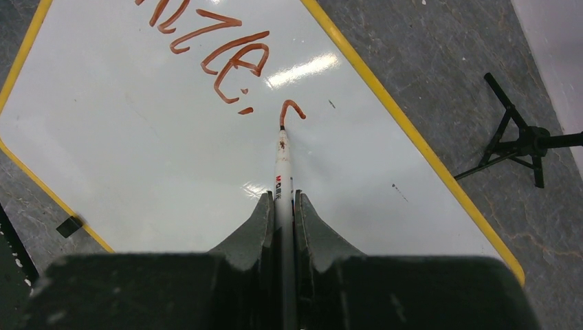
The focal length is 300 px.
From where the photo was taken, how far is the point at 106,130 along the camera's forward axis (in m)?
0.23

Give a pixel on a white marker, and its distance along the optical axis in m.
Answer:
(282,161), 0.160 m

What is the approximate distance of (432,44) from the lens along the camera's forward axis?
0.41 m

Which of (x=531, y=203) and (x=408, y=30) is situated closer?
(x=408, y=30)

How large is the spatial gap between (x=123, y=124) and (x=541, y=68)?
0.58 metres

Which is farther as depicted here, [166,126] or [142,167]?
[142,167]

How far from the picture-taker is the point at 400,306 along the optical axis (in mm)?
31

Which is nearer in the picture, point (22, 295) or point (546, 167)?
point (22, 295)

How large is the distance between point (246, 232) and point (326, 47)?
117 millimetres

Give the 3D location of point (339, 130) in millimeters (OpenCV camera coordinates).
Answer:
(30, -22, 180)

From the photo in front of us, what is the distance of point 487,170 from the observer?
0.42 metres

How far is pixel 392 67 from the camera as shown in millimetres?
394

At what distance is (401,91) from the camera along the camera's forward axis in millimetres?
395

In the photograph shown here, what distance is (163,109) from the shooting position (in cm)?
20.6

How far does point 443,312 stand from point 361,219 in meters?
0.17

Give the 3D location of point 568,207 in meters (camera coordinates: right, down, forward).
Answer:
(0.433, 0.065, 0.459)

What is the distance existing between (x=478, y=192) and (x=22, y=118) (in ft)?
1.72

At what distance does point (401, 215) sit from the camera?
0.19 m
